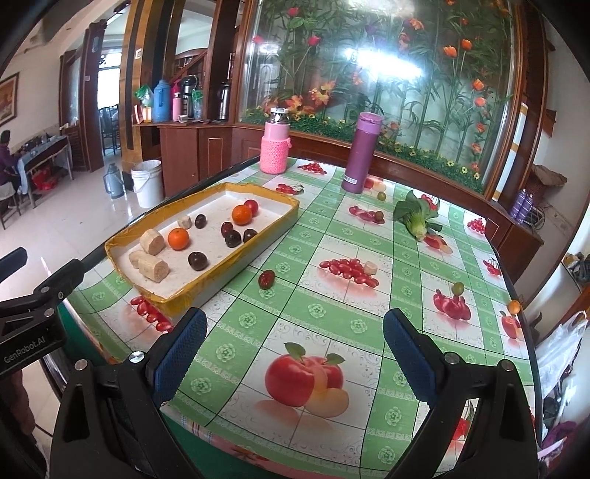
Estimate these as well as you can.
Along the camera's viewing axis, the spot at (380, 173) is 124.4 cm out.
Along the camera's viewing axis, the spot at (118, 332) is 19.3 cm out.
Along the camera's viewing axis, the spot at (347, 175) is 57.7 cm out.
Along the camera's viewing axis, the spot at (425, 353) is 6.7 cm out.
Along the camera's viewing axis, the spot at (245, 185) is 44.5 cm out.
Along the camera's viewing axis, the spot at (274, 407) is 17.5 cm out.
